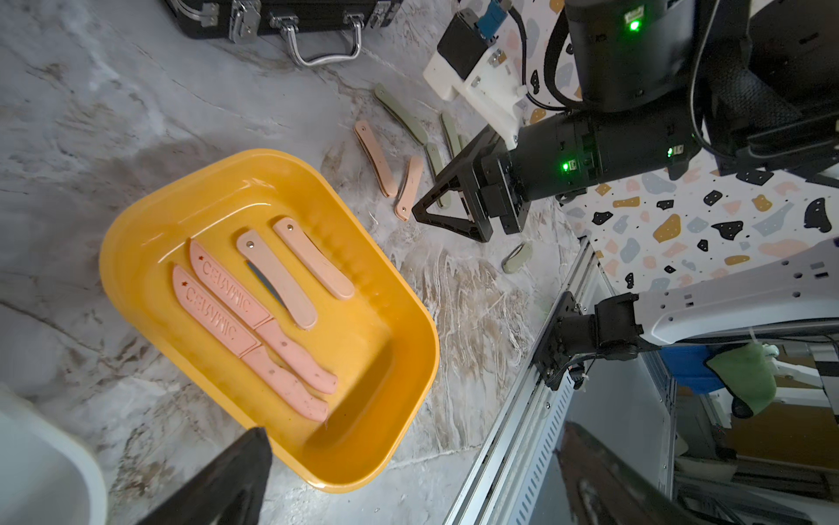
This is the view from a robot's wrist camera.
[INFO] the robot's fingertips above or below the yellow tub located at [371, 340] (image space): Below.
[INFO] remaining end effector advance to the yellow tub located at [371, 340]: 7.5 in.
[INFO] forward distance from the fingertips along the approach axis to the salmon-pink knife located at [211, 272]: 5.9 in.
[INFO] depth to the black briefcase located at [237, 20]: 10.9 in.
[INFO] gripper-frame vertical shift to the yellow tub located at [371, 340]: 4.6 in down.
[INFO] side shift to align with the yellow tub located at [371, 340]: 1.8 in left.
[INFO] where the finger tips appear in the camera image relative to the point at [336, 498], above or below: Above.
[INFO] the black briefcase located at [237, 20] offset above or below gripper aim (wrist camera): 6.3 in up.
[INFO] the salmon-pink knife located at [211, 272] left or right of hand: Left.
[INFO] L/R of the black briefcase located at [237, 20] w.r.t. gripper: Left.
